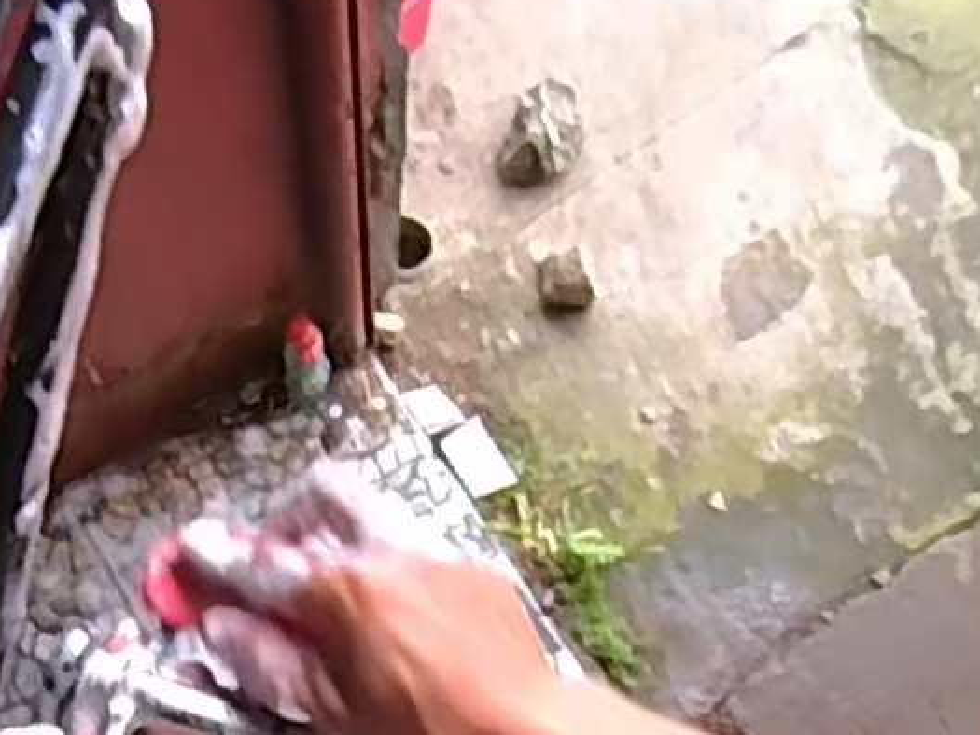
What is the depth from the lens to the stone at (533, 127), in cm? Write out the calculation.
Edge pixels: (563, 81), (521, 190)
Actual size parallel to the image plane ≈ 15.0 cm
Size in the image = √((563 - 521)² + (190 - 81)²) = 117 px
Focal length ≈ 1280 px
Distance from the camera = focal length × actual size / size in the image = 1280 × 15.0 / 117 = 164.1 cm
